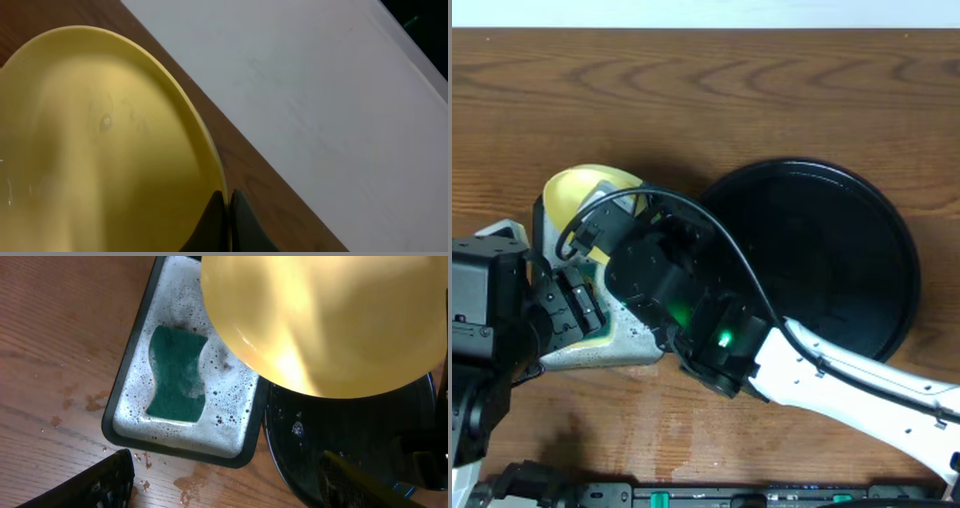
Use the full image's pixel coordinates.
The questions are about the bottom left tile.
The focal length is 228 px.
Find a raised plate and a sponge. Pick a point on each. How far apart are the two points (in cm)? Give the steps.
Raised plate: pixel (329, 319), depth ≈ 18.3 cm
Sponge: pixel (177, 375), depth ≈ 28.4 cm
Gap across the image ≈ 15.0 cm
Depth gap = 28.4 − 18.3 = 10.1 cm
Total distance = √(gap across the image² + depth gap²) = √(15.0² + 10.1²) = 18.1 cm
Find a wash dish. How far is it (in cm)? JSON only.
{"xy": [129, 396], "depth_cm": 28.4}
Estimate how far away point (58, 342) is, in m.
0.275
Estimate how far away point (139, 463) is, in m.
0.293
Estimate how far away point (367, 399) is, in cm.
39.7
